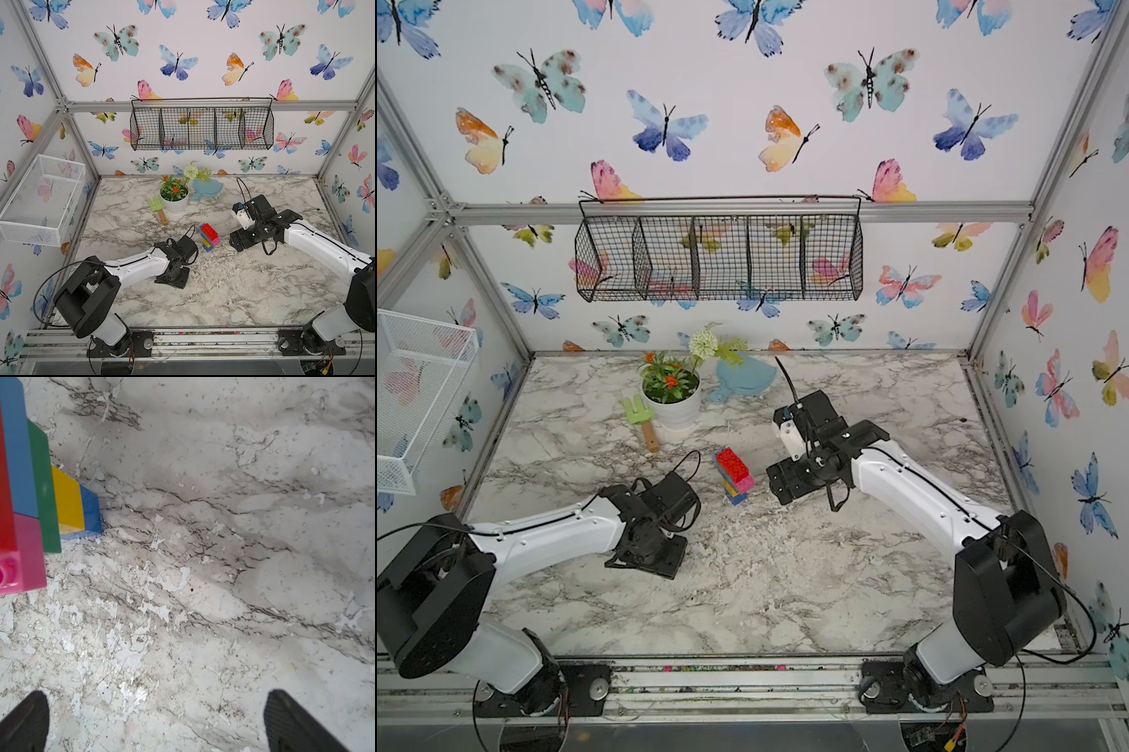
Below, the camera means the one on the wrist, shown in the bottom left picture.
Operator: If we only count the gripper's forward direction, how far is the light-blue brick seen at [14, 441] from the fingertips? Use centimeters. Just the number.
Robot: 6.2
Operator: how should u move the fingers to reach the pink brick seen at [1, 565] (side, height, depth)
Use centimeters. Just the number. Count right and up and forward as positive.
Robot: [-6.0, +3.9, +3.0]
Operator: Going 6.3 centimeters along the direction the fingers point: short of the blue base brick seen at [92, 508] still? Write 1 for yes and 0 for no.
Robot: 1
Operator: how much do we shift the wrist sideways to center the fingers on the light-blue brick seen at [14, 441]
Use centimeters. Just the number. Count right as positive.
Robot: -6.1
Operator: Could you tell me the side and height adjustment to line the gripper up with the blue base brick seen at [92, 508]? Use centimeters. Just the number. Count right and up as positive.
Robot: [-4.7, +2.9]
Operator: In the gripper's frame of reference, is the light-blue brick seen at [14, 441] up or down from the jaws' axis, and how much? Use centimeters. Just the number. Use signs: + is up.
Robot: +8.0
